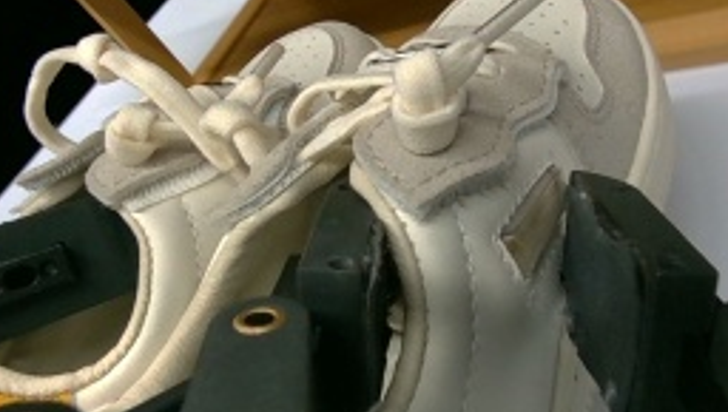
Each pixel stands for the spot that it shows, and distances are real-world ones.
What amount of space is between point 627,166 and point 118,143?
4.26 inches

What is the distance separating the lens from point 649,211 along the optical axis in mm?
81

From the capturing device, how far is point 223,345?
66 mm

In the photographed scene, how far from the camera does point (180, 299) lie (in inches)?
4.21

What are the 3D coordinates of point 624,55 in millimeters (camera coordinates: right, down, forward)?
(69, -40, 157)

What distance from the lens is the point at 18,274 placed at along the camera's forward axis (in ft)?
0.37

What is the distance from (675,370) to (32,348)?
11.8cm

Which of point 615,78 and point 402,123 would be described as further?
point 615,78

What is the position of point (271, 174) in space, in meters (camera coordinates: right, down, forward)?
(-0.015, -0.005, 0.107)

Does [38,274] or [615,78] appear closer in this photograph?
[38,274]

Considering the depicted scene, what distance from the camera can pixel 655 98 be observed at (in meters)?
0.15

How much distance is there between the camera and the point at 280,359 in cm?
6.4

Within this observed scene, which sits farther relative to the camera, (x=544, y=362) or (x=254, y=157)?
(x=254, y=157)

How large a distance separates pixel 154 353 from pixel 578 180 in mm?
72

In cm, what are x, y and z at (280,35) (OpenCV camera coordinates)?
(-5.3, -11.0, 40.1)

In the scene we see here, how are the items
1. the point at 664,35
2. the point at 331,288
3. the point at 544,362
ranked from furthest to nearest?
the point at 664,35, the point at 544,362, the point at 331,288

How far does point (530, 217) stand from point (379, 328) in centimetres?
3.1

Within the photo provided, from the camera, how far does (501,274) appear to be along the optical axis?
8.8 centimetres

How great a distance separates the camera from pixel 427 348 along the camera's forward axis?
0.276 ft

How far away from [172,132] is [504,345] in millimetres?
80

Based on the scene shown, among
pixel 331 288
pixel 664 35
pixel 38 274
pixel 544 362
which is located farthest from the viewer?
pixel 664 35

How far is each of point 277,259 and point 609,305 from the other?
0.06m

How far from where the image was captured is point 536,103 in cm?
11.5
